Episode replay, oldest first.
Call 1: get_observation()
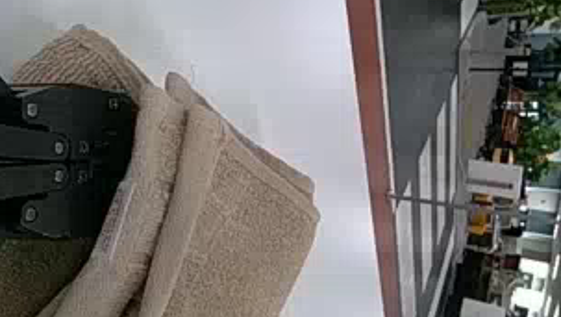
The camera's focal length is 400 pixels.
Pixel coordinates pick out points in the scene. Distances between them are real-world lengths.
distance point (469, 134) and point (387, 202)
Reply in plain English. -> About 497 centimetres.
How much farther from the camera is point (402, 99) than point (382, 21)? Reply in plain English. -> Point (402, 99) sits 69 centimetres further back.
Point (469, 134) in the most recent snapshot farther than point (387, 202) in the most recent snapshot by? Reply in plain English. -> Estimated 409 centimetres.
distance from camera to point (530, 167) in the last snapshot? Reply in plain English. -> Roughly 933 centimetres.
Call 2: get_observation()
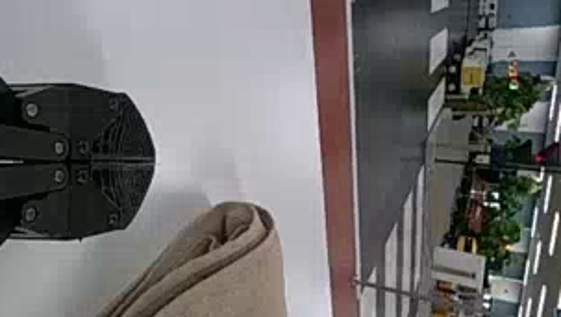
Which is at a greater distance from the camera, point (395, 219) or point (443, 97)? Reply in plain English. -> Point (443, 97) is the farther one.
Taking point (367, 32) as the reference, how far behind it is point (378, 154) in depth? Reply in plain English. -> That's about 68 centimetres.
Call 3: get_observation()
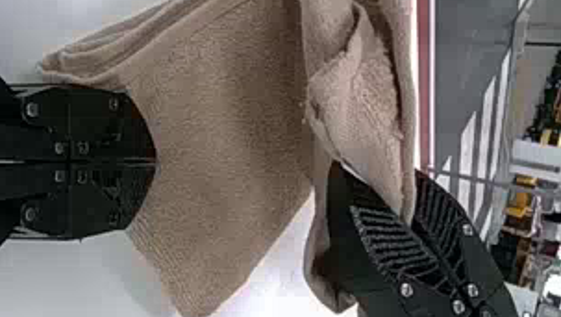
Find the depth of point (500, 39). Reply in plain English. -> I'd estimate 521 centimetres.
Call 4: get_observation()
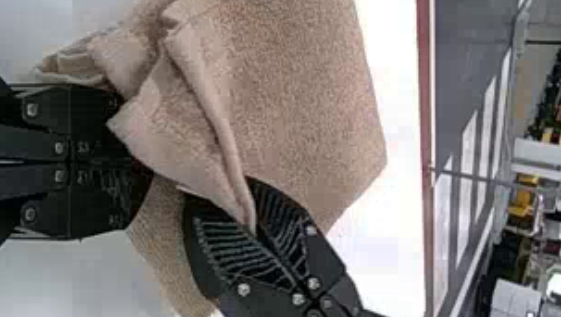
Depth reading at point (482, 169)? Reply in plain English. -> 555 centimetres, roughly.
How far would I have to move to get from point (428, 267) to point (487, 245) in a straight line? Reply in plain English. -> Looks like 415 centimetres.
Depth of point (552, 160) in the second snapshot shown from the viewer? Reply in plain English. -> 580 centimetres.
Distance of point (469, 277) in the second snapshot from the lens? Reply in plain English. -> 714 centimetres or so.
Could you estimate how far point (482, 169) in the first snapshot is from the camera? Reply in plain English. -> The camera is 715 centimetres from point (482, 169) in the first snapshot.
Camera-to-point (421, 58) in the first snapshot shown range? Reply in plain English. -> Roughly 421 centimetres.
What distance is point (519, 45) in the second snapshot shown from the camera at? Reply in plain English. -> 1349 centimetres or so.
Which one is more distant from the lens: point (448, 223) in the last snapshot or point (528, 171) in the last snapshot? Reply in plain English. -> Point (528, 171) in the last snapshot is further away.
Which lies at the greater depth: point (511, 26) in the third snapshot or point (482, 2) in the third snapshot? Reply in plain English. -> My answer is point (511, 26) in the third snapshot.
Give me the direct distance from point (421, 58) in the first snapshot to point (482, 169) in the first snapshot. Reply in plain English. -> Around 386 centimetres.
